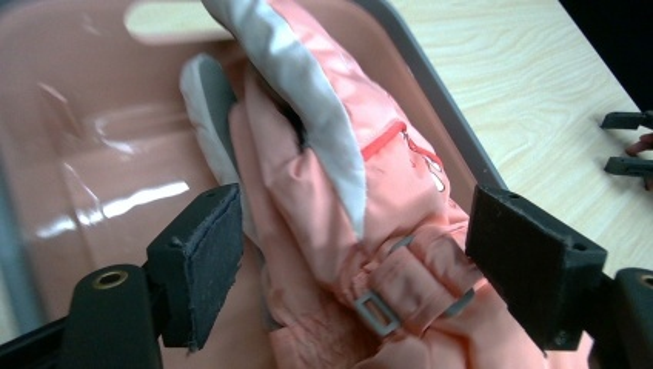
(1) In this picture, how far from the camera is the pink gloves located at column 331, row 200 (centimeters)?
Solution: 12.3
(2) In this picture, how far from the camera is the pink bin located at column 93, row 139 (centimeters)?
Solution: 18.4
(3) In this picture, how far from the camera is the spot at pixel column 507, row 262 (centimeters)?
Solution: 8.1
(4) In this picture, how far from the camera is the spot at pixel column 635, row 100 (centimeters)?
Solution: 59.0
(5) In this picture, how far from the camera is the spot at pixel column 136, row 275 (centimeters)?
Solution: 6.1
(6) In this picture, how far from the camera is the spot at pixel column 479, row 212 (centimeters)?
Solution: 9.2
